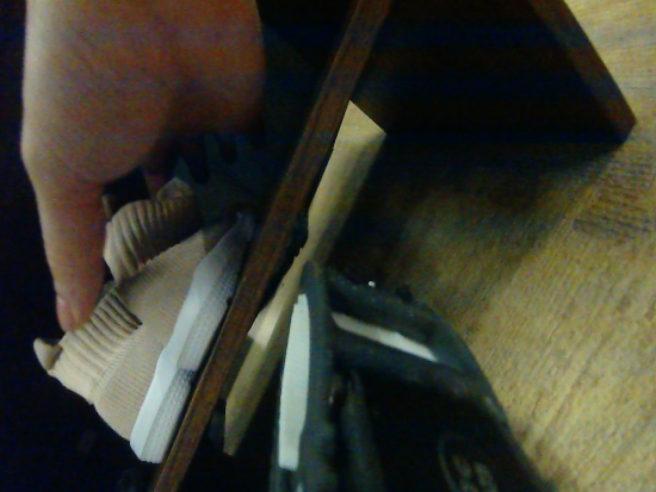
Query: Tell me how far into the scene point (129, 388) sits, measured from the camera.
Result: 5.4 in
Query: Tell me how far into the scene point (132, 343) sits, measured from the camera.
Result: 5.6 in
Query: Tell me how far into the scene point (121, 375) sits, measured from the camera.
Result: 5.4 in
Query: Tell me how far into the scene point (492, 11) sits, measured from the camera.
Result: 4.9 in
Query: Tell me how far into the scene point (97, 330) sits, measured from the camera.
Result: 5.5 in
